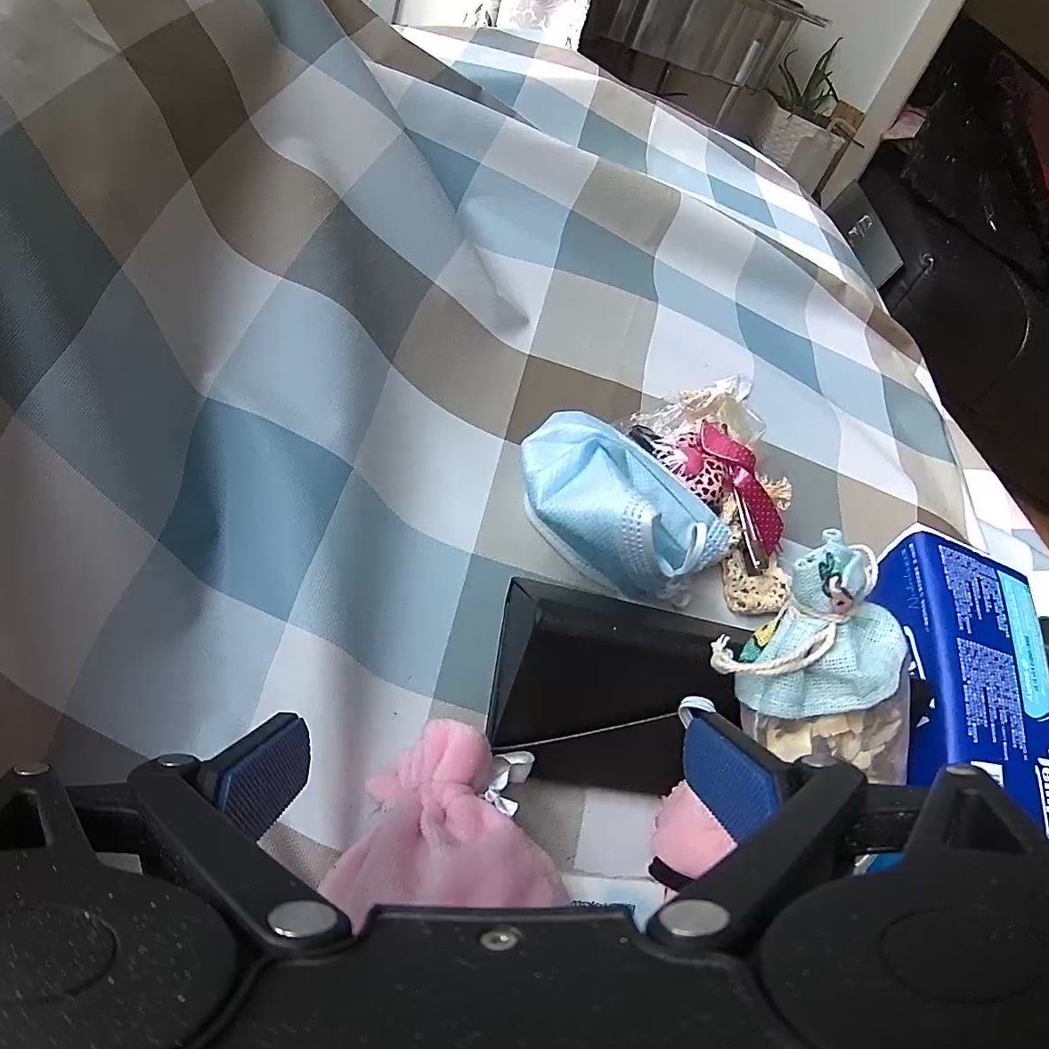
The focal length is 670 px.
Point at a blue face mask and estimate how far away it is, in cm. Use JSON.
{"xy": [626, 524], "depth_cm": 20.1}
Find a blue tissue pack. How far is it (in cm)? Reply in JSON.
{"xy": [967, 616], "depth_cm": 23.4}
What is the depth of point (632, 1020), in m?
0.05
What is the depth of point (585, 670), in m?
0.20
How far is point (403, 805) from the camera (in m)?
0.17
